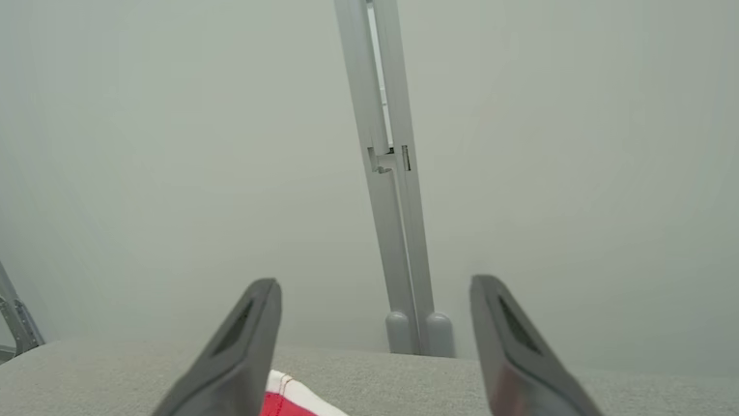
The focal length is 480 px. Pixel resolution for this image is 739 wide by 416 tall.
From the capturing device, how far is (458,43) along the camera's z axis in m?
0.589

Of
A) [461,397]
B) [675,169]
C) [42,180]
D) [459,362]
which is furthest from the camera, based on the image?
[42,180]

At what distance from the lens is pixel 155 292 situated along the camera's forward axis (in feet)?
3.145

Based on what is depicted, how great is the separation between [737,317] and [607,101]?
0.308 m

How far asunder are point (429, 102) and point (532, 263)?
0.833ft

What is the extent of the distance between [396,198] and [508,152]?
166mm

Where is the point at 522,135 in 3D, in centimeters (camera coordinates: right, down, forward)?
(18.6, -8.6, 59.5)

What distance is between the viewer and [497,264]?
0.661m

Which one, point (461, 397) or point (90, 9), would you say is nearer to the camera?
point (461, 397)

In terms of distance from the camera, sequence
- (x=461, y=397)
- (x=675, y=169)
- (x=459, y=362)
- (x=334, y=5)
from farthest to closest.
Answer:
(x=334, y=5), (x=675, y=169), (x=459, y=362), (x=461, y=397)

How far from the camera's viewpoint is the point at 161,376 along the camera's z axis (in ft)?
1.507

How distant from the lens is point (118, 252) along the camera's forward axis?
95.6 cm

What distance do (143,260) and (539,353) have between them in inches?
38.63

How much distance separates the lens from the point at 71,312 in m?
1.099

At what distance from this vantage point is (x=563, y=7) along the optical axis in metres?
0.538

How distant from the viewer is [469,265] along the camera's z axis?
2.219 ft

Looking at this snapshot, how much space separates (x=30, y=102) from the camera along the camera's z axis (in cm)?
89.8

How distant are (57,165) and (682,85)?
1036mm

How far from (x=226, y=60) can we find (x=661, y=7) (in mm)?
546

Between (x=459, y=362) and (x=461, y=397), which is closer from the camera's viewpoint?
(x=461, y=397)

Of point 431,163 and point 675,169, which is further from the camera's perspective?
point 431,163

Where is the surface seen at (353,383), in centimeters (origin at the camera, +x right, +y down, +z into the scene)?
(-1.3, 15.3, 40.4)

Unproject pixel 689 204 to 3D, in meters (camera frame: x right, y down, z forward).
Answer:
(0.366, -0.003, 0.551)
